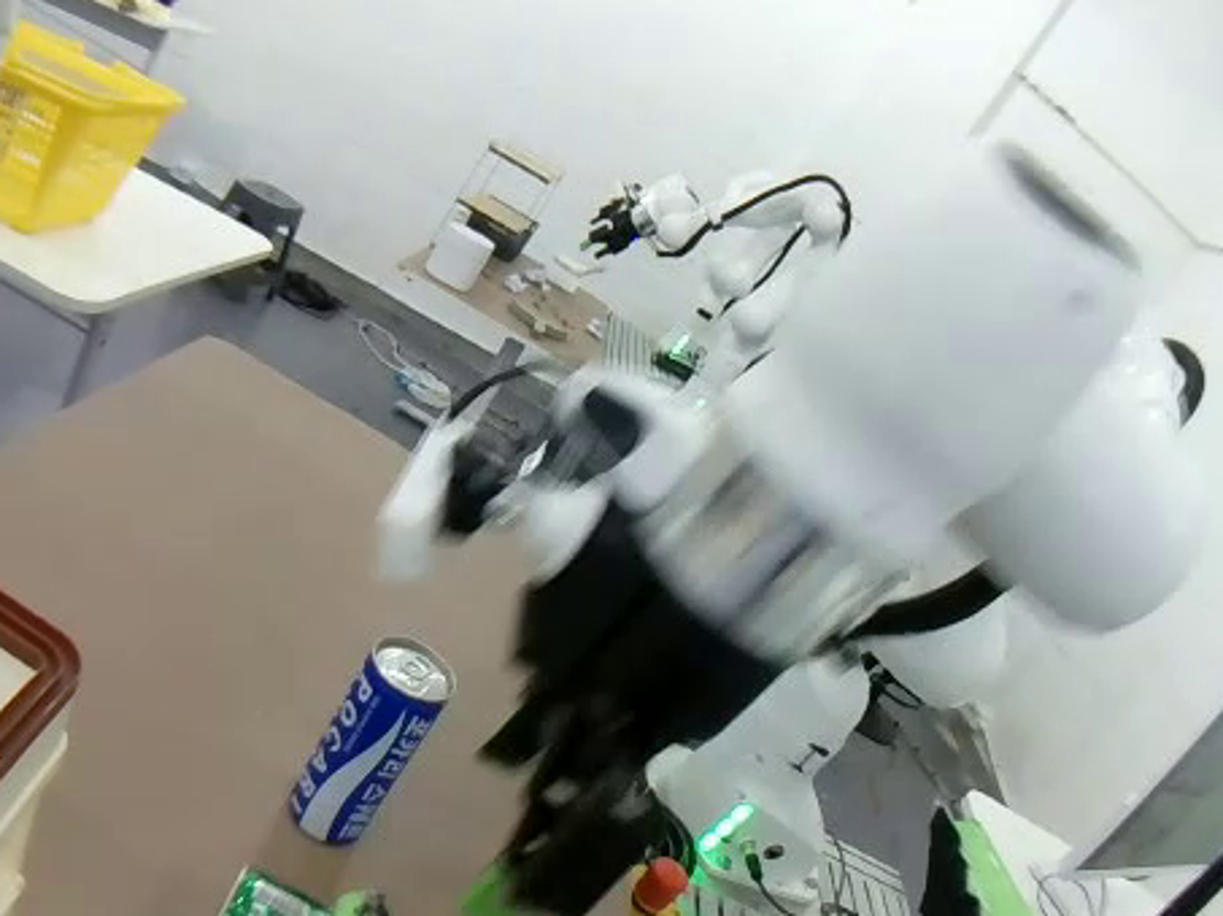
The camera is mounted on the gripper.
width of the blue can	48 mm
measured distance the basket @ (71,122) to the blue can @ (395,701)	835 mm
